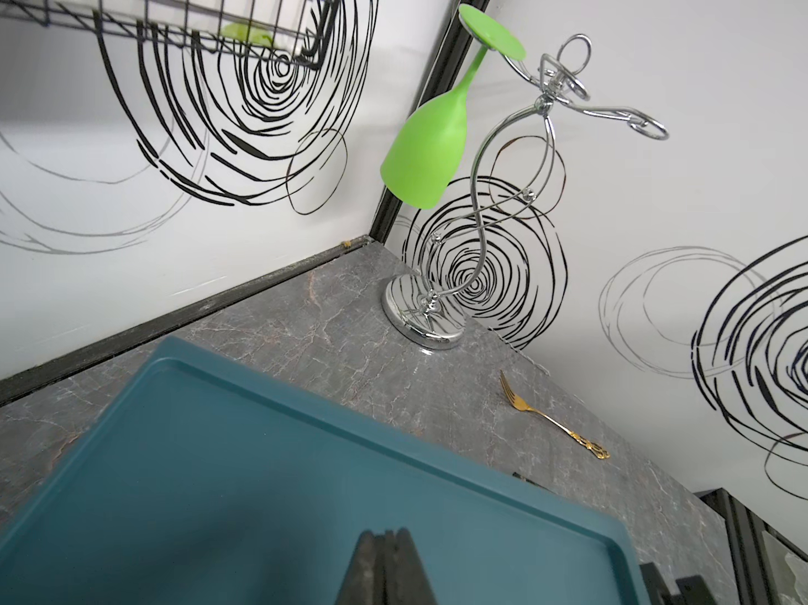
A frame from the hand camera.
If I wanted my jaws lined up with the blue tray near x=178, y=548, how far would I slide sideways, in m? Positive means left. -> 0.057
